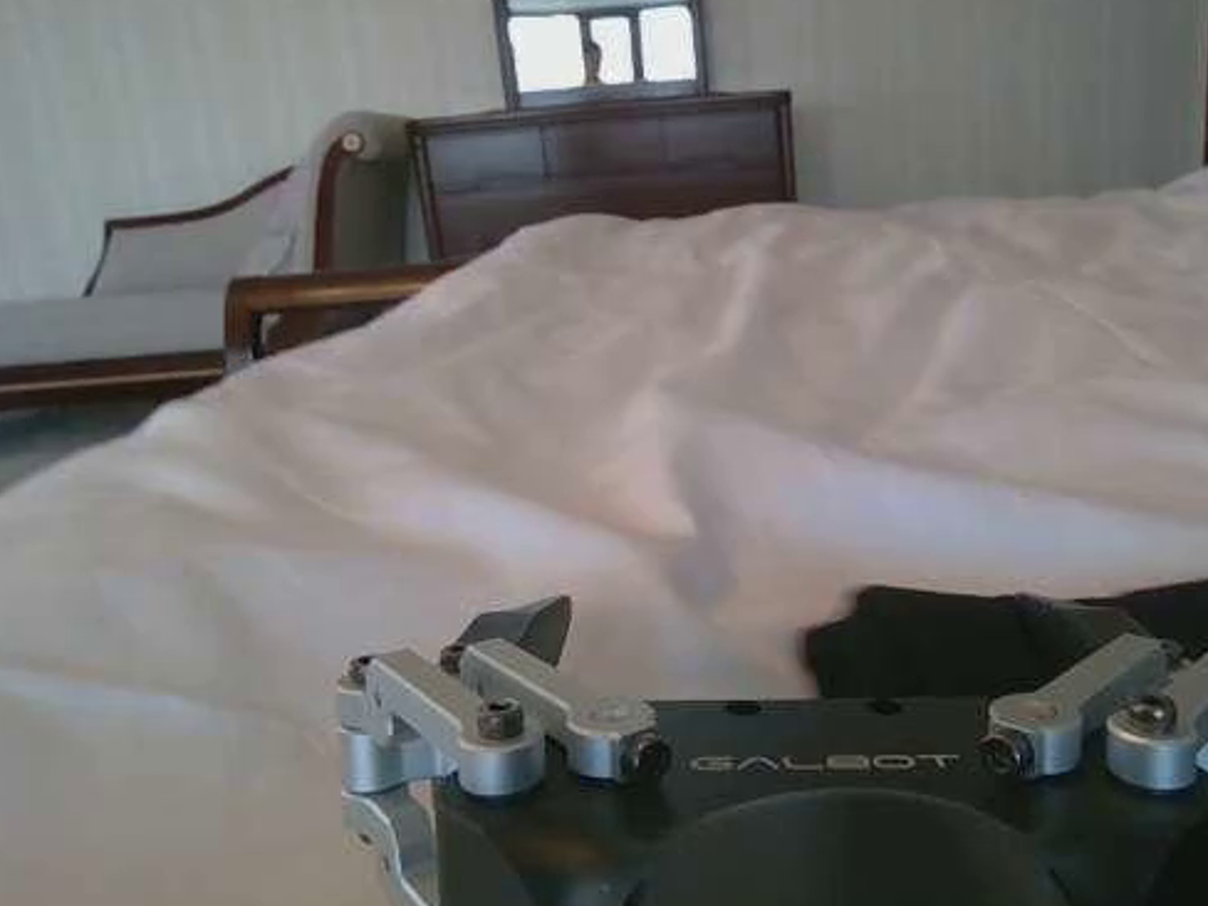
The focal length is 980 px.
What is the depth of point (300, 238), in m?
2.769
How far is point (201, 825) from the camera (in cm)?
17.1
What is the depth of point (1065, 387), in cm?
41.9
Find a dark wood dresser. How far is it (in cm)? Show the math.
Position in the image: (657, 157)
Endpoints: (423, 190), (792, 149)
Size in the image = √((792 - 423)² + (190 - 149)²) = 371 px
Real size ≈ 114.0 cm
Depth = focal length · real size / size in the image = 980 · 114.0 / 371 = 301.1 cm
